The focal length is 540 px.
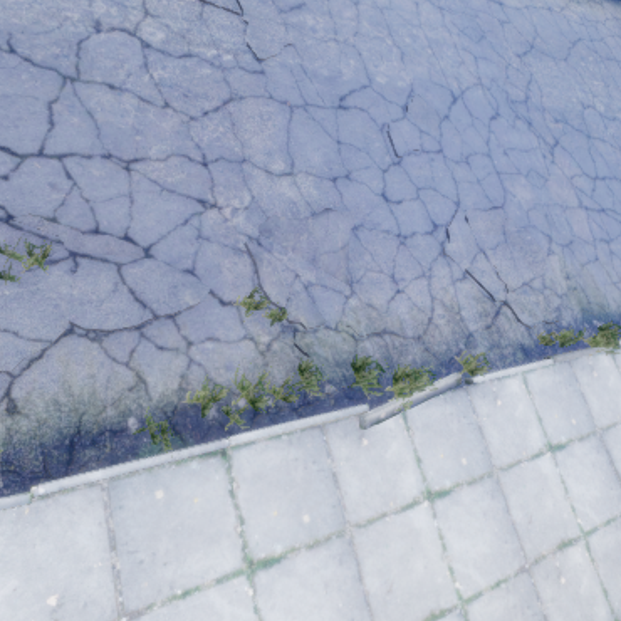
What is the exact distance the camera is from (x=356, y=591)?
5.05m

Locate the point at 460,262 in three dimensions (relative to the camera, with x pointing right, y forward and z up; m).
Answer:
(2.04, 7.10, 0.66)

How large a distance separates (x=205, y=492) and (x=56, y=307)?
2031 mm

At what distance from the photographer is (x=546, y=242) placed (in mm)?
8072

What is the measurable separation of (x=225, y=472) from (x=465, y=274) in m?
4.03

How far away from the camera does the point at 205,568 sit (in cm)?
461

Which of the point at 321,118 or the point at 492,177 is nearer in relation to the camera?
the point at 321,118

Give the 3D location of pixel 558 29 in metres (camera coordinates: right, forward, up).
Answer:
(5.42, 10.93, 6.15)

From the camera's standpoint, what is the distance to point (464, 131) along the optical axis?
8.17m

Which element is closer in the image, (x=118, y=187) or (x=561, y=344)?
(x=118, y=187)

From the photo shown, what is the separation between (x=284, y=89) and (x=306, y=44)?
1.03 metres

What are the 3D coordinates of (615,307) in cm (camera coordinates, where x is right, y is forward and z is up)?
(487, 824, 5)

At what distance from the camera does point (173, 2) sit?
6.54 m

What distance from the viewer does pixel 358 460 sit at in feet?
18.0

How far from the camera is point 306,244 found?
6.07 metres

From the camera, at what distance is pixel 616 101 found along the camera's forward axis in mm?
10916

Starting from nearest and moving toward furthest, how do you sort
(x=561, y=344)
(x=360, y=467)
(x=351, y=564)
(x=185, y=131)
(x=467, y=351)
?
(x=351, y=564), (x=360, y=467), (x=185, y=131), (x=467, y=351), (x=561, y=344)

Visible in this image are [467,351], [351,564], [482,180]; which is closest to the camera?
[351,564]

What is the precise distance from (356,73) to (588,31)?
25.2ft

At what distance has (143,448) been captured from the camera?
15.5ft

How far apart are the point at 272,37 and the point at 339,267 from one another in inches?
133

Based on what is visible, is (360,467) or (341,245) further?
(341,245)

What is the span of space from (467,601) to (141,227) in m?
4.91
